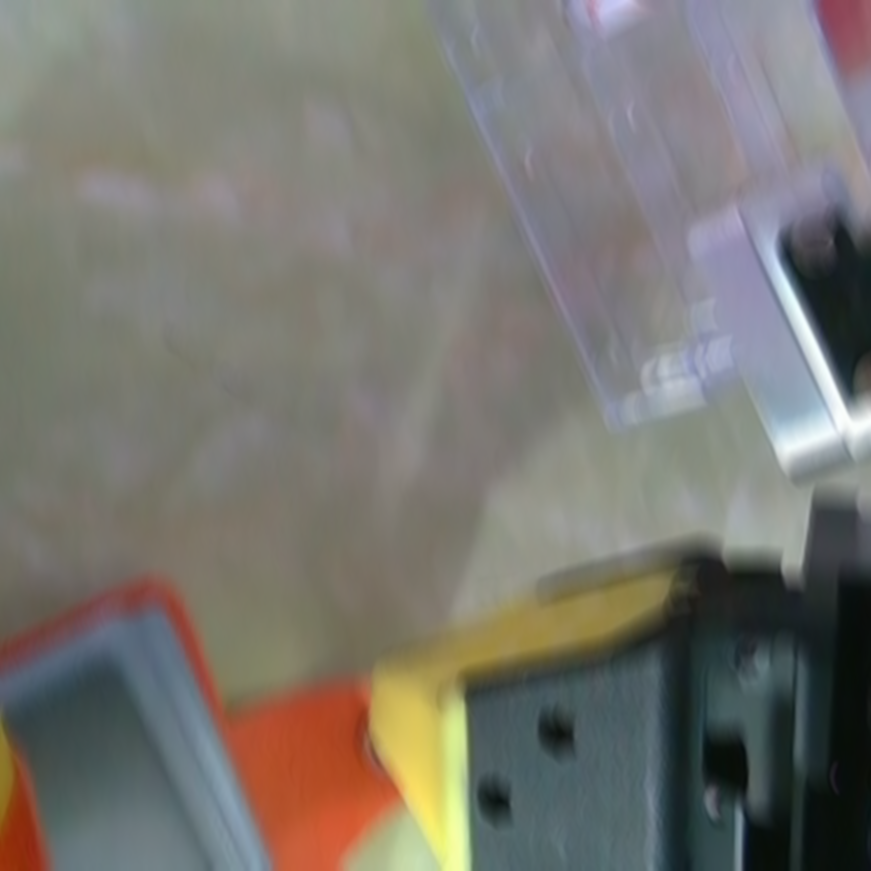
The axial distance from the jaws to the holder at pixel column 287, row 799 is 4.6 cm.
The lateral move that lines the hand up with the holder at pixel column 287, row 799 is 3.3 cm left.
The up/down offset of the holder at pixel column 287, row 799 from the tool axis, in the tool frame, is 7.9 cm down.
